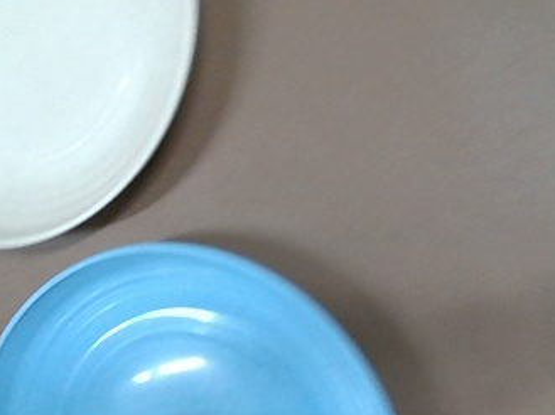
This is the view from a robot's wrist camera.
estimated 3D distance, pixel (x=26, y=378) to pixel (x=88, y=113) = 5.0 inches.
pixel (x=210, y=7) distance from viewpoint = 11.4 inches.
camera-to-pixel (x=26, y=378) distance = 11.7 inches.
pixel (x=341, y=107) depth estimate = 10.8 inches.
